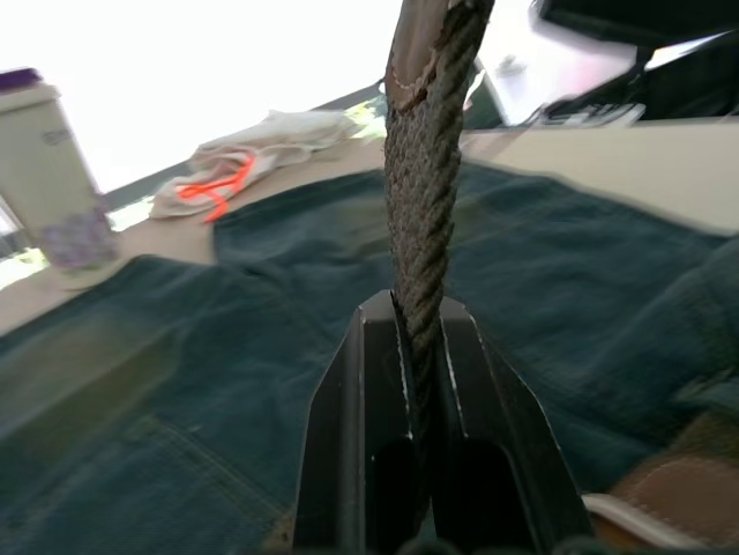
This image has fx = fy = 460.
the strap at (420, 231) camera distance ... 68 mm
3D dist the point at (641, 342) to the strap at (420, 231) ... 173 mm
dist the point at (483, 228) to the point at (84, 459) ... 288 mm
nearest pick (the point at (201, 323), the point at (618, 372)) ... the point at (618, 372)
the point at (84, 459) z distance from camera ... 219 mm
